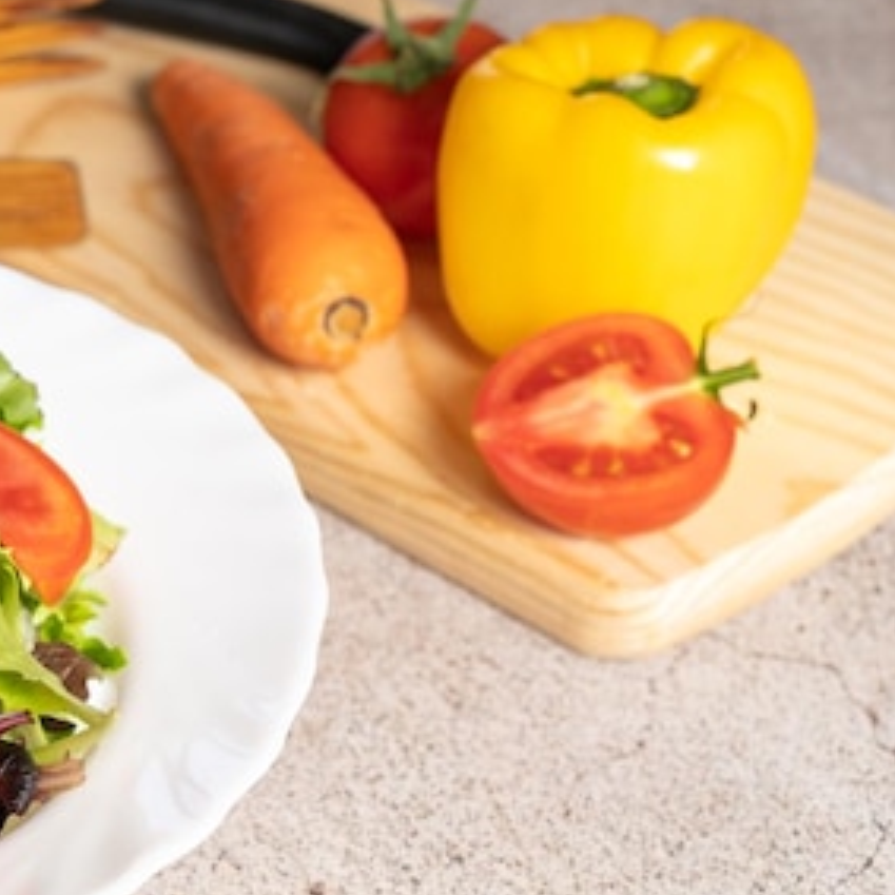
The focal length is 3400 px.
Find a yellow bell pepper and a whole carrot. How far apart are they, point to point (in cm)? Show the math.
Yellow bell pepper: pixel (621, 175), depth ≈ 80.7 cm
Whole carrot: pixel (283, 219), depth ≈ 83.9 cm
Gap across the image ≈ 7.8 cm
Depth gap = 83.9 - 80.7 = 3.2 cm
Total distance = √(gap across the image² + depth gap²) = √(7.8² + 3.2²) = 8.4 cm
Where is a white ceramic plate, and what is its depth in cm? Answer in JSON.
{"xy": [102, 419], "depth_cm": 75.6}
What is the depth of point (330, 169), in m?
0.866
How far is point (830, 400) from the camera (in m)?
0.825
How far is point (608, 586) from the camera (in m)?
0.767
